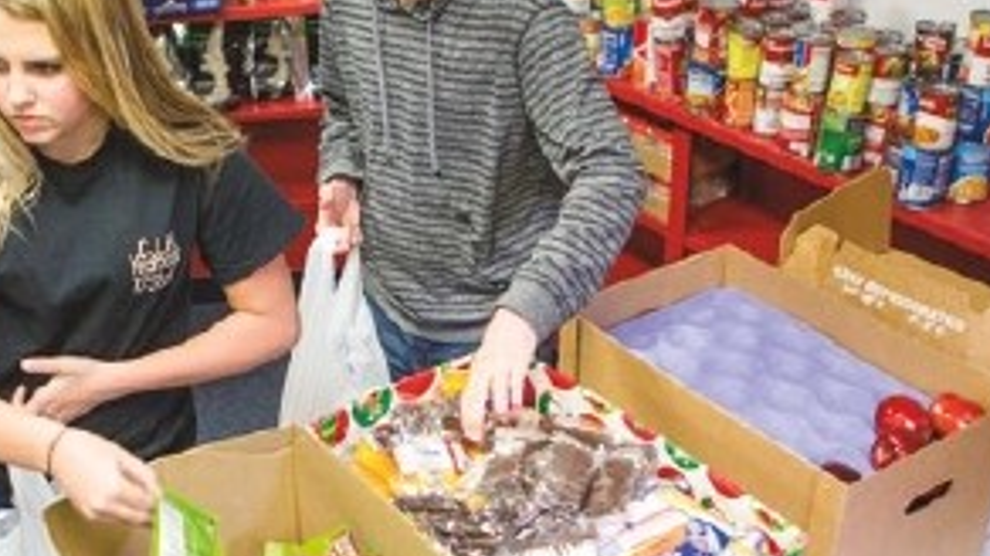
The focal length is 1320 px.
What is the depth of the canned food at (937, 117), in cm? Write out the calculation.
Endpoints: (937, 83), (937, 152)
Actual span: about 13.2 cm
Span in the image = 152 - 83 = 69 px
Depth = focal length * actual span / span in the image = 1320 * 13.2 / 69 = 252.5 cm
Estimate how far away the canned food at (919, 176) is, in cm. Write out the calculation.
Endpoints: (922, 147), (922, 208)
Actual span: about 11.8 cm
Span in the image = 208 - 147 = 61 px
Depth = focal length * actual span / span in the image = 1320 * 11.8 / 61 = 255.3 cm
